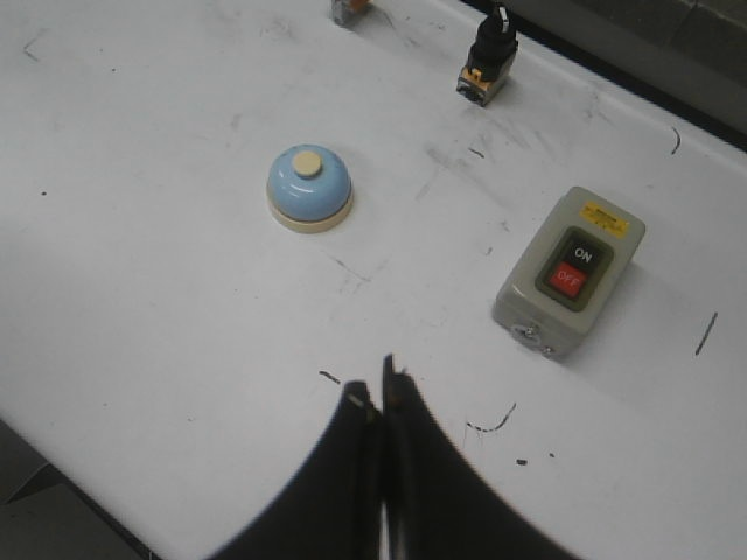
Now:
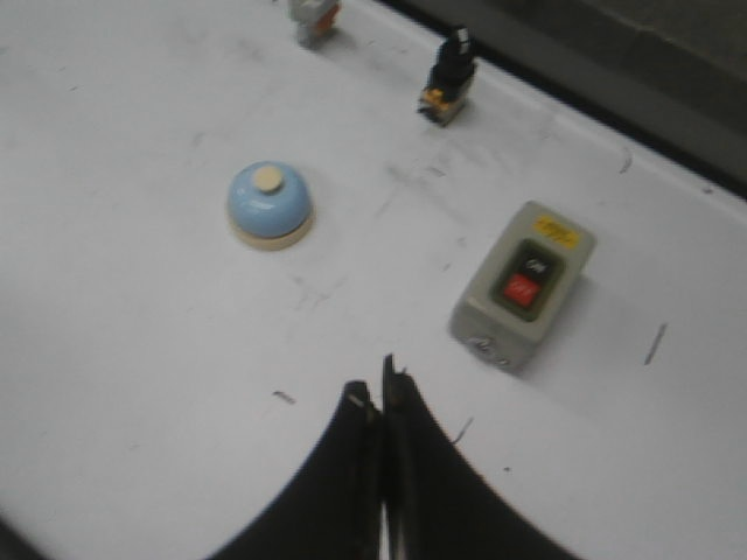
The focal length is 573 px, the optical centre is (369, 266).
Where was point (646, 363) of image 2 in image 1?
[696, 353]
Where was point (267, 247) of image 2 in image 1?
[308, 230]
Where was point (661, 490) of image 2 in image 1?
[708, 481]
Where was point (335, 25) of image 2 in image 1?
[370, 2]
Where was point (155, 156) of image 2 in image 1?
[194, 140]
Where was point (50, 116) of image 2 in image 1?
[90, 99]
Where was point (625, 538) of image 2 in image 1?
[670, 528]
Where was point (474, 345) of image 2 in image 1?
[519, 332]
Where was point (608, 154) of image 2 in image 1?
[656, 134]
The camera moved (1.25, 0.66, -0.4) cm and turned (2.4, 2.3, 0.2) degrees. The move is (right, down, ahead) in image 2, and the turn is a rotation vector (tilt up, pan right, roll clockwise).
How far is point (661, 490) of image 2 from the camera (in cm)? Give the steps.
Match in image 1: (708, 481)
Lens distortion: small
With the camera's turn undone = (708, 481) rotated by (-2.4, -2.3, -0.2) degrees = (684, 502)
Shift in x = 684 - 661 = 23 px
Pixels from centre = 684 - 369 = 315 px
Depth = (focal length * move right - pixels from centre * move ahead) / shift = (573 * 1.25 - 315 * (-0.4)) / 23 = (716.25 - (-126)) / 23 = 842.25 / 23 = 36.6 cm
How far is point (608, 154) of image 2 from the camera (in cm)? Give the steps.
Match in image 1: (656, 134)
Lens distortion: small
With the camera's turn undone = (656, 134) rotated by (-2.4, -2.3, -0.2) degrees = (625, 160)
Shift in x = 625 - 608 = 17 px
Pixels from centre = 625 - 369 = 256 px
Depth = (focal length * move right - pixels from centre * move ahead) / shift = (573 * 1.25 - 256 * (-0.4)) / 17 = (716.25 - (-102.4)) / 17 = 818.65 / 17 = 48.2 cm
